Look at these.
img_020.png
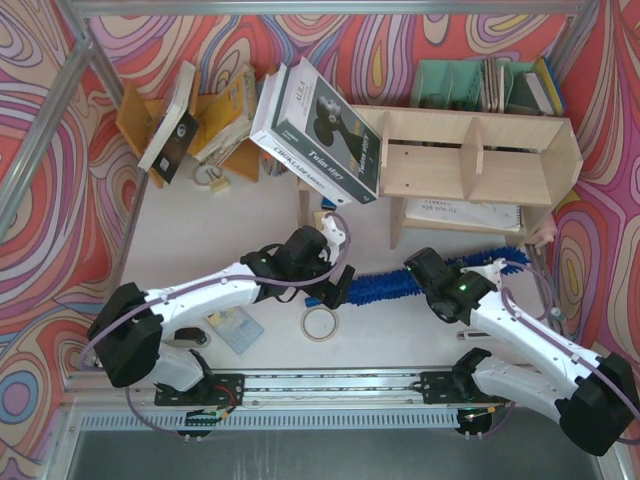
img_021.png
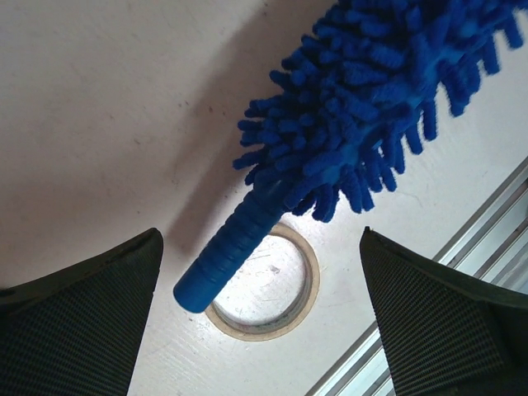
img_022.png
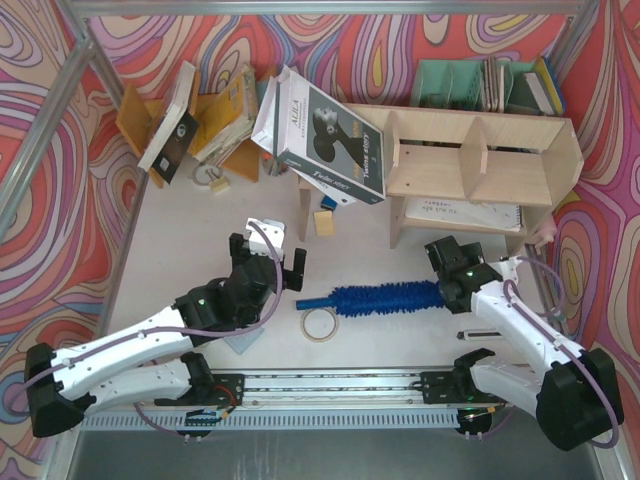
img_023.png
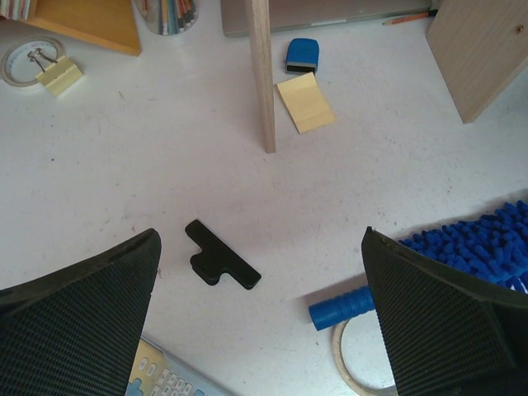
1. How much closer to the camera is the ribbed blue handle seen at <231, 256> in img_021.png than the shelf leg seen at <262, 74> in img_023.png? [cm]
8.7 cm
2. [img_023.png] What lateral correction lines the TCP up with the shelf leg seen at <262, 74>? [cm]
right: 0.1 cm
